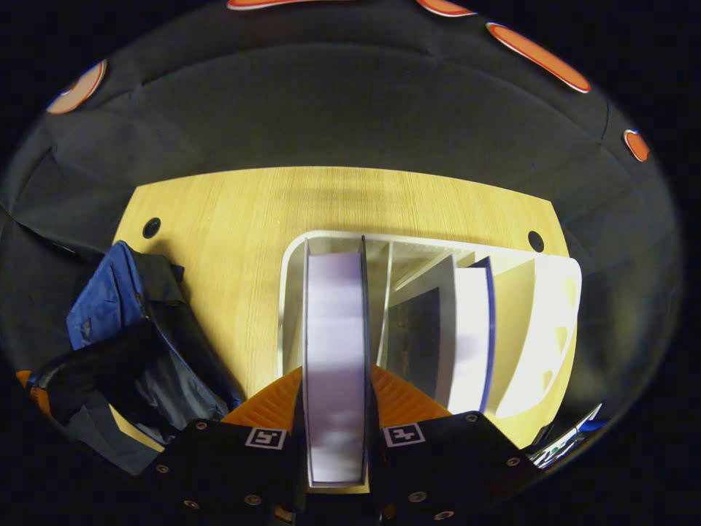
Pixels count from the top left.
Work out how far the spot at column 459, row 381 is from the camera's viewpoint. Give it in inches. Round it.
Roughly 5in
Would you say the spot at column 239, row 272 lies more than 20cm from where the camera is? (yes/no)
Yes
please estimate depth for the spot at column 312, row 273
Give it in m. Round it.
Roughly 0.14m
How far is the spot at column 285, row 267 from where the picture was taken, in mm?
Roughly 198mm
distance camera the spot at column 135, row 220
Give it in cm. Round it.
Roughly 37cm
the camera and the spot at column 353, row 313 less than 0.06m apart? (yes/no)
No
